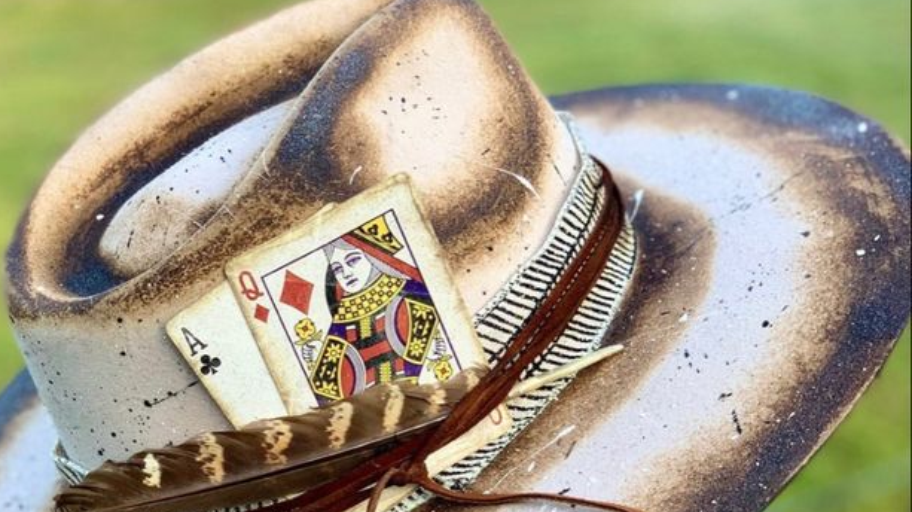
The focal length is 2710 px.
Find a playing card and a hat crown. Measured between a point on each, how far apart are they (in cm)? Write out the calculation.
Playing card: at (356, 301), depth ≈ 82.2 cm
Hat crown: at (271, 180), depth ≈ 81.8 cm
Gap in the image plane ≈ 4.4 cm
Depth gap = 82.2 - 81.8 = 0.4 cm
Total distance = √(gap in the image plane² + depth gap²) = √(4.4² + 0.4²) = 4.4 cm
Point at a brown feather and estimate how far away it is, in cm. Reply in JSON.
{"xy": [261, 456], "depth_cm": 81.9}
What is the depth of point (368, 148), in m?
0.826
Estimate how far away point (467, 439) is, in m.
0.841
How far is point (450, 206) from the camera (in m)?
0.837
